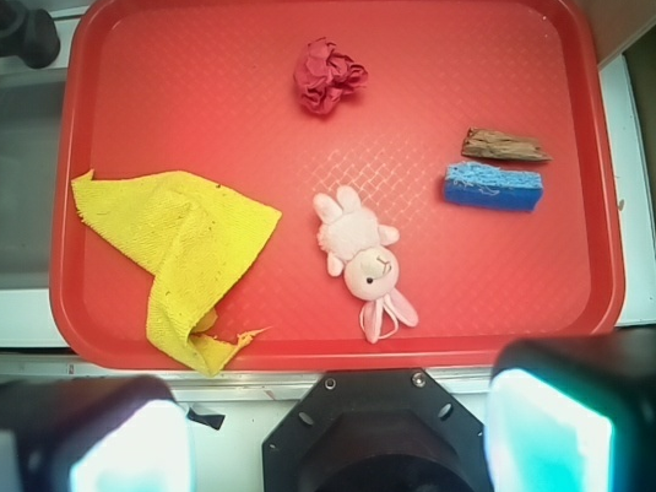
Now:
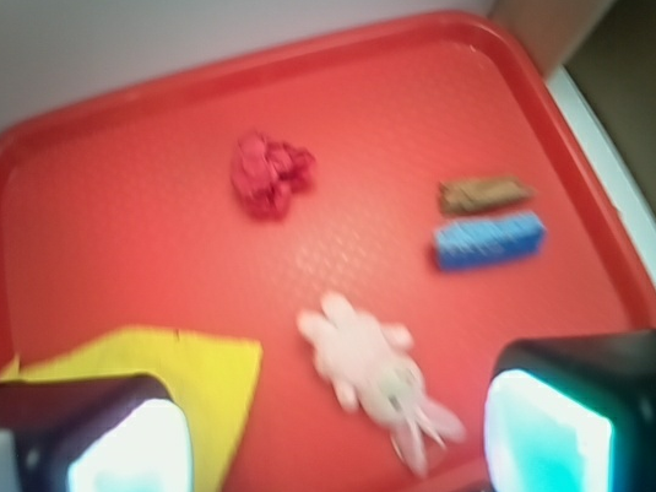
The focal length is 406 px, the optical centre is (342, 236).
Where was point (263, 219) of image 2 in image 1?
[311, 114]
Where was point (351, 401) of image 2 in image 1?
[337, 272]
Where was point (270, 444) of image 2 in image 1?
[266, 289]
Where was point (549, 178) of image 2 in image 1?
[567, 151]
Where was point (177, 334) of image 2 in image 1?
[219, 185]
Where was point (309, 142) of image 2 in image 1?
[369, 62]
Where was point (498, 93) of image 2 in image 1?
[549, 64]
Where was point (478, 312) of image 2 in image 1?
[463, 242]
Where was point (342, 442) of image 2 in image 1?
[321, 304]
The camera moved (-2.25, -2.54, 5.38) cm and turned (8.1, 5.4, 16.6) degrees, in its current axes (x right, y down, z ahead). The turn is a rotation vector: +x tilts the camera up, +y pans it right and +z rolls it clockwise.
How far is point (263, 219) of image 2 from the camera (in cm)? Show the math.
Same point in image 1: (311, 114)
Lens distortion: small
With the camera's turn undone = (311, 114) rotated by (-8.1, -5.4, -16.6) degrees = (249, 191)
Disparity in y = 191 - 219 = -28 px
Pixels from centre = 191 - 236 = -45 px
Depth = (focal length × move down - pixels from centre × move ahead) / disparity = (406 × (-2.54) - (-45) × 5.38) / (-28) = (-1031.24 - (-242.1)) / (-28) = -789.14 / (-28) = 28.2 cm
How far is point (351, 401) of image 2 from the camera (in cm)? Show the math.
Same point in image 1: (337, 272)
Lens distortion: small
With the camera's turn undone = (337, 272) rotated by (-8.1, -5.4, -16.6) degrees = (318, 336)
Disparity in y = 336 - 401 = -65 px
Pixels from centre = 336 - 236 = 100 px
Depth = (focal length × move down - pixels from centre × move ahead) / disparity = (406 × (-2.54) - 100 × 5.38) / (-65) = (-1031.24 - 538) / (-65) = -1569.24 / (-65) = 24.1 cm
